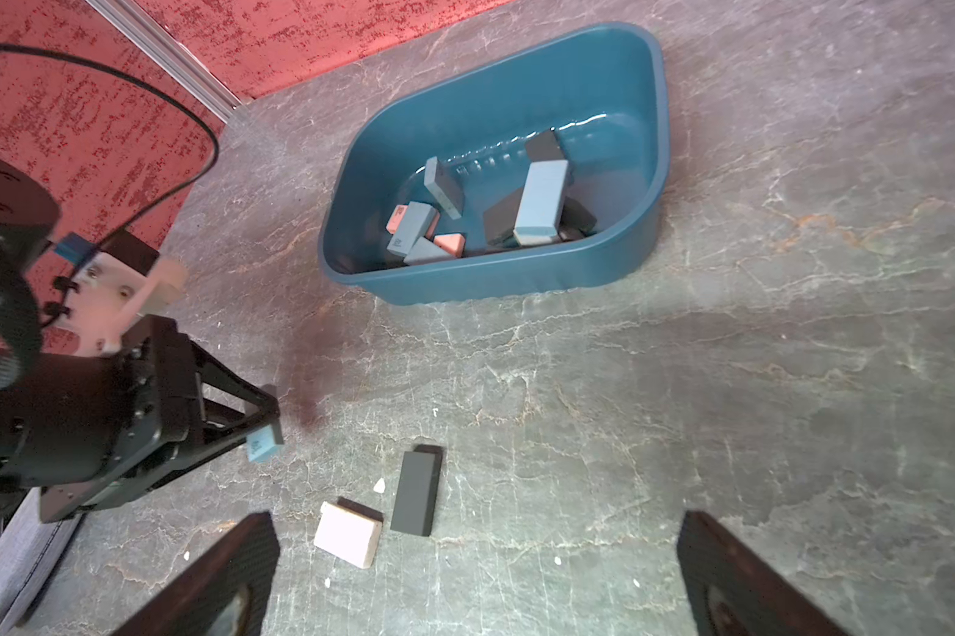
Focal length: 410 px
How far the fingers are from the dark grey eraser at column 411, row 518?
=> 6.8 inches
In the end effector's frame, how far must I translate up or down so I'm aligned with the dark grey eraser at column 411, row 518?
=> 5.2 inches down
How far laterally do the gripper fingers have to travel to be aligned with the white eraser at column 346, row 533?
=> 3.3 inches left
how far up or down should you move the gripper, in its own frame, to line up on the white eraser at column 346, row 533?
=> 6.0 inches down
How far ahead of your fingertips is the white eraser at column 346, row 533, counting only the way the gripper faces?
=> 4.4 inches
